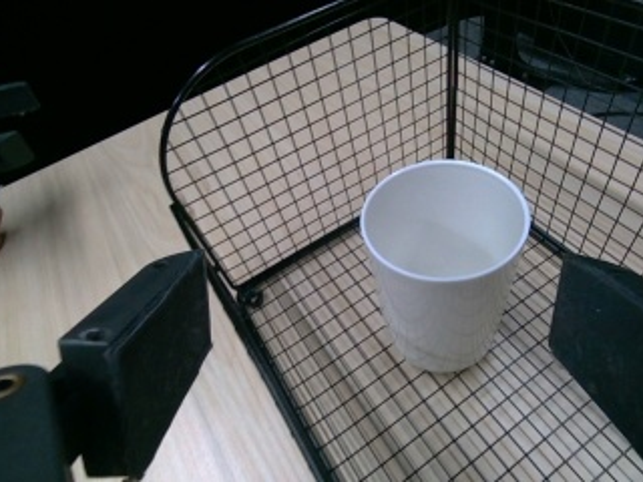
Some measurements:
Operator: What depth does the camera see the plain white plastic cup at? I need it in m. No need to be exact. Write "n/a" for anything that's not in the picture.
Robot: Looking through the camera, the plain white plastic cup is about 0.26 m away.
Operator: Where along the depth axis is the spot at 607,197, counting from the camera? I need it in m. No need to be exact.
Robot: The estimated depth of the spot at 607,197 from the camera is 0.31 m.
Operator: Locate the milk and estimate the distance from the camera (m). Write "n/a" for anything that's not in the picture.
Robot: n/a
